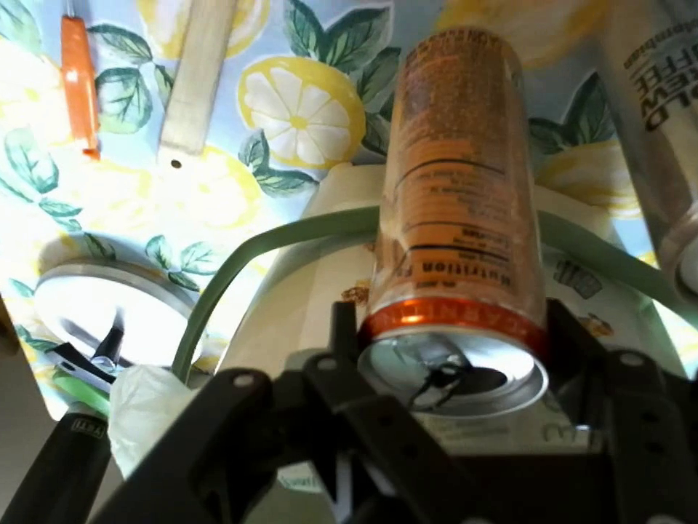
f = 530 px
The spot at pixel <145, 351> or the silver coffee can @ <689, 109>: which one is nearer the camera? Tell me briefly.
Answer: The silver coffee can @ <689, 109> is nearer the lens.
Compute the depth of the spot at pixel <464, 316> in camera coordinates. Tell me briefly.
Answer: Maybe 0.135 meters.
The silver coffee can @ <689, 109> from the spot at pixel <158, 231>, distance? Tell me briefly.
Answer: Just about 0.349 meters.
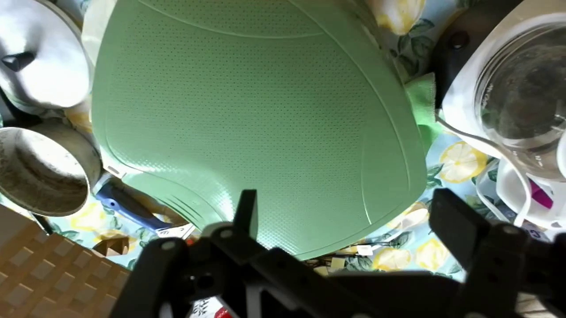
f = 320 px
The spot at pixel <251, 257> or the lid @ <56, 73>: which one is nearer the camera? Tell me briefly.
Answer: The spot at pixel <251, 257> is nearer the lens.
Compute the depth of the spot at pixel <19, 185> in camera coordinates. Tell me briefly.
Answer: Maybe 0.517 meters.
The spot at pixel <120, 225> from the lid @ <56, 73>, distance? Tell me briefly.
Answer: Just about 0.285 meters.
